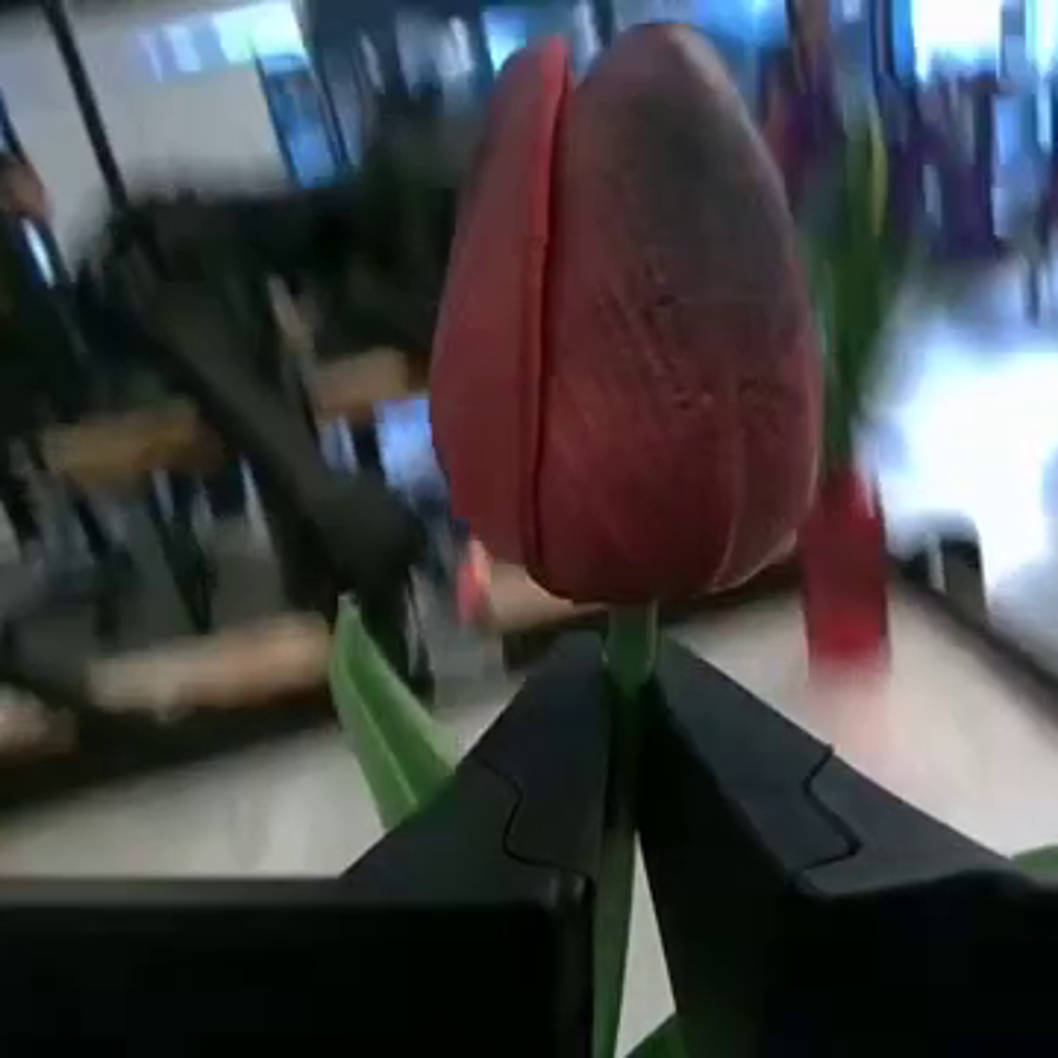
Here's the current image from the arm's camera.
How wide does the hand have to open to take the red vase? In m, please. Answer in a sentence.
It's about 0.052 m across.
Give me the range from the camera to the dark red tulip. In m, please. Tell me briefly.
About 0.082 m.
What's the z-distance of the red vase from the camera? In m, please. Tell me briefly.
Close to 0.558 m.
